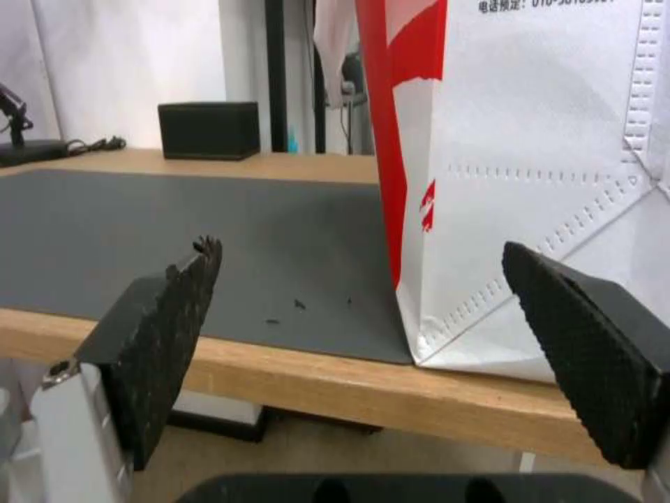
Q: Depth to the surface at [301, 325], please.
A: 27.8 centimetres
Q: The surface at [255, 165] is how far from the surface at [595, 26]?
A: 66.3 centimetres
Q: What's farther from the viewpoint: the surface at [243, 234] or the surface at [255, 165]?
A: the surface at [255, 165]
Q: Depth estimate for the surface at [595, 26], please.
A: 17.9 centimetres
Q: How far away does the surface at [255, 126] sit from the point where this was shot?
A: 86.3 centimetres
